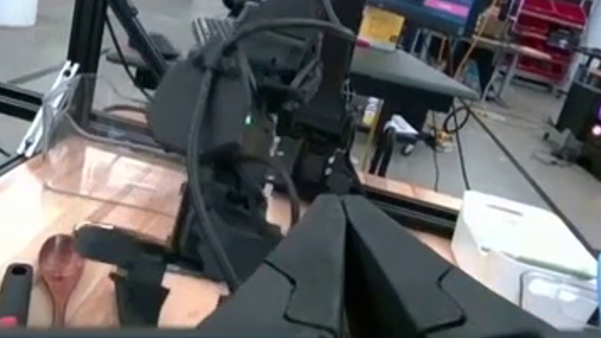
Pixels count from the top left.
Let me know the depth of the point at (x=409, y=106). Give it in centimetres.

119.2

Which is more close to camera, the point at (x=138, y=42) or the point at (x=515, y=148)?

point at (x=138, y=42)

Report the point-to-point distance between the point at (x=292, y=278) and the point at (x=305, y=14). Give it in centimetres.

39.7

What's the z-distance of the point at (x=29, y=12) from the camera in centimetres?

396.0

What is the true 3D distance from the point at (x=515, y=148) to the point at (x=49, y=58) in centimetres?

384.8

